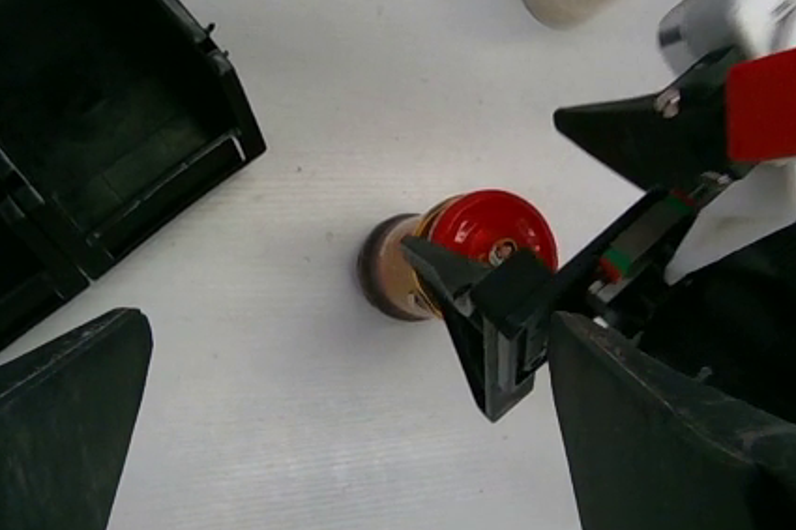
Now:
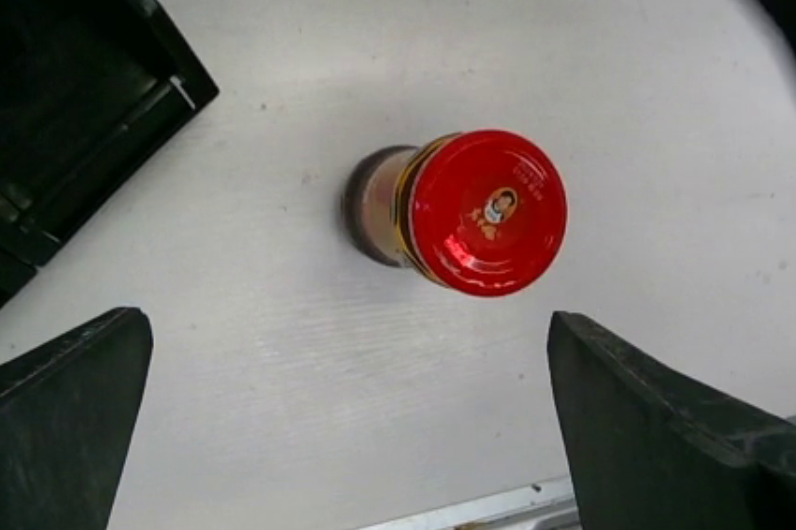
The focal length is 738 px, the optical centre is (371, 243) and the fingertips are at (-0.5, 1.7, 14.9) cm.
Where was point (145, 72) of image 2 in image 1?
[201, 129]
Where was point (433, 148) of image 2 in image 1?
[448, 202]
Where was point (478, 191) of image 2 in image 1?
[484, 239]
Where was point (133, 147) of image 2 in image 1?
[188, 186]
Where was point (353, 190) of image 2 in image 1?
[370, 248]
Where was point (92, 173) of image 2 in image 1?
[153, 202]
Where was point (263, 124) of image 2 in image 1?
[297, 184]
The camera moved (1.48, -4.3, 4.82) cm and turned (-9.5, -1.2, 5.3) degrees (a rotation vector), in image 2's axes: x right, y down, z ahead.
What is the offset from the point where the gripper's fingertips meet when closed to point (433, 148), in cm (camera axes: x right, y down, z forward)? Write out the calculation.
Match in image 1: (448, 202)
Lens distortion: small
With the camera's turn undone = (448, 202) rotated by (9.5, 1.2, -5.3) degrees = (456, 69)
Parallax in y = 69 − 148 = -79 px
Pixels from centre = 69 − 243 = -174 px
Depth = (focal length × move down − pixels from centre × move ahead) / parallax = (738 × (-4.3) − (-174) × 4.82) / (-79) = (-3173.4 − (-838.68)) / (-79) = -2334.72 / (-79) = 29.6 cm
Right of the camera = (x − centre x) × depth / focal length = (433 − 371) × 29.6 / 738 = 2.5 cm
Down from the camera = (y − centre y) × depth / focal length = (148 − 243) × 29.6 / 738 = -3.8 cm
From the fingertips = (right, down, depth) − fingertips = (2.5, -3.8, 29.6) − (-0.5, 1.7, 14.9) = (3.0, -5.5, 14.7) cm
Is that point where the fingertips would close? no
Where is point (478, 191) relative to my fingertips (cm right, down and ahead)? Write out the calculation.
Match in image 1: (484, 239)
Lens distortion: small
With the camera's turn undone = (484, 239) rotated by (9.5, 1.2, -5.3) degrees = (495, 104)
Parallax in y = 104 − 191 = -87 px
Pixels from centre = 104 − 243 = -139 px
Depth = (focal length × move down − pixels from centre × move ahead) / parallax = (738 × (-4.3) − (-139) × 4.82) / (-87) = (-3173.4 − (-669.98)) / (-87) = -2503.42 / (-87) = 28.8 cm
Right of the camera = (x − centre x) × depth / focal length = (478 − 371) × 28.8 / 738 = 4.2 cm
Down from the camera = (y − centre y) × depth / focal length = (191 − 243) × 28.8 / 738 = -2.0 cm
From the fingertips = (right, down, depth) − fingertips = (4.2, -2.0, 28.8) − (-0.5, 1.7, 14.9) = (4.7, -3.7, 13.9) cm
Is that point where the fingertips would close? no
